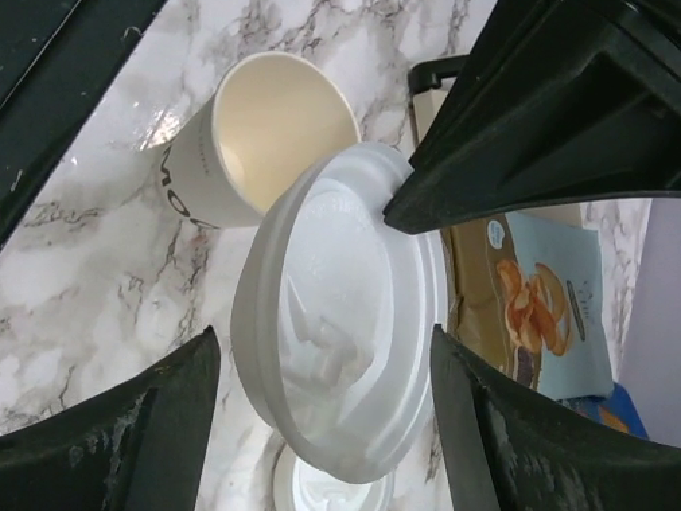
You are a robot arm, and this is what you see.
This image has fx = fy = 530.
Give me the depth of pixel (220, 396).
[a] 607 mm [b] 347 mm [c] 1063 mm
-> b
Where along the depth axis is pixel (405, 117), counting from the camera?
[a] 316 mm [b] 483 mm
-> b
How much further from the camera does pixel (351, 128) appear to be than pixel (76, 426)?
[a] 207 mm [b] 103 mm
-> a
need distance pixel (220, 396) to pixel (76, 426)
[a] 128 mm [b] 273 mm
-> b
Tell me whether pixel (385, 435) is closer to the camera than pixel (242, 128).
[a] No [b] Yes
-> b
